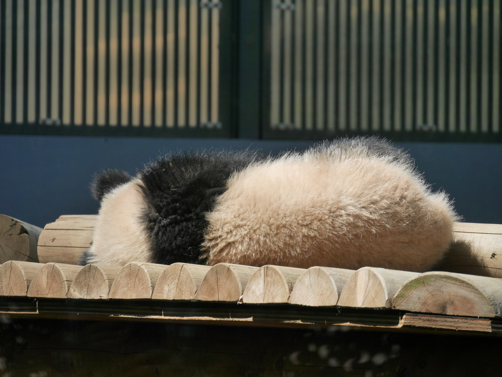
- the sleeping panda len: 1.0 m
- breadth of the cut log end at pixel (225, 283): 0.1 m
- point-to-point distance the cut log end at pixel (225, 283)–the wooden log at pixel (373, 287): 0.4 m
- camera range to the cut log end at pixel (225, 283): 1.6 m
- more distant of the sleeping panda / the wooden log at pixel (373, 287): The sleeping panda
